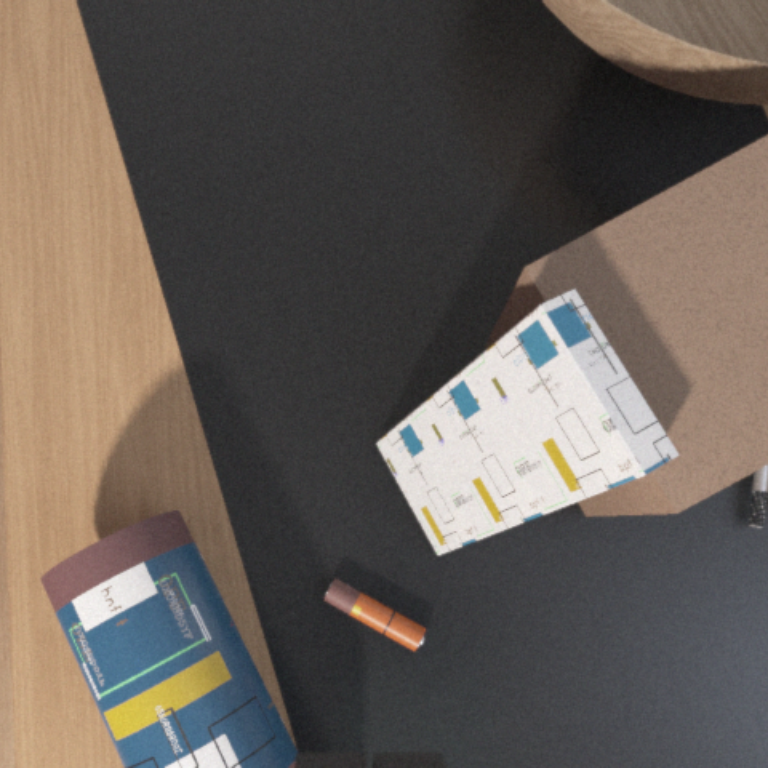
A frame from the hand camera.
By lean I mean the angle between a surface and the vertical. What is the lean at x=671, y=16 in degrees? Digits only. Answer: 90
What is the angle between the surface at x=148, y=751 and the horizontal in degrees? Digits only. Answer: 22
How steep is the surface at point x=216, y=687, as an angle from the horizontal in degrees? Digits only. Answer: 41
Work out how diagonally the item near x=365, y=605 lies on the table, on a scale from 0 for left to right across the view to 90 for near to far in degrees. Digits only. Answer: 27
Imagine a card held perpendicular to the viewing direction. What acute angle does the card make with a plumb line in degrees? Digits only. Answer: 81
